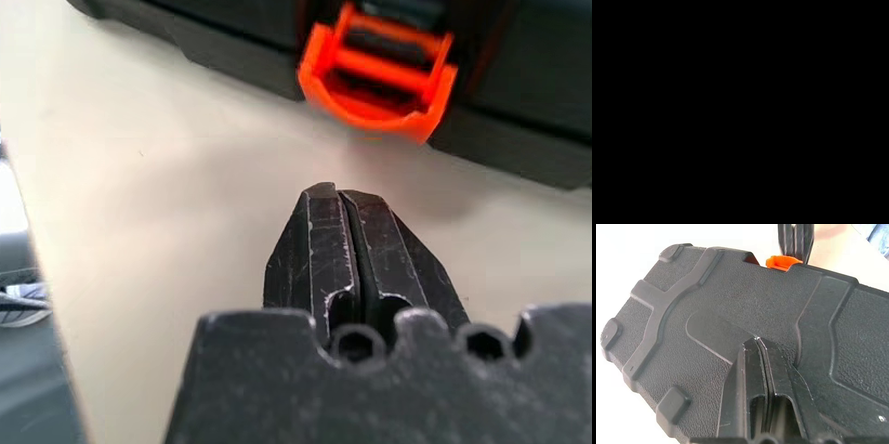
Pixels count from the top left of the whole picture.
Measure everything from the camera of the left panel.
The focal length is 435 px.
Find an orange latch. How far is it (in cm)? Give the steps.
Pixel: (376, 75)
Edges: (304, 50), (449, 95)
Size in pixels = √((449 − 304)² + (95 − 50)²) = 152 px
Physical size ≈ 3.0 cm
Depth = focal length × physical size / size in pixels = 435 × 3.0 / 152 = 8.6 cm
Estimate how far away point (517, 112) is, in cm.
8.8
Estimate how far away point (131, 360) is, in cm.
9.9
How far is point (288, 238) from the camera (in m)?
0.07
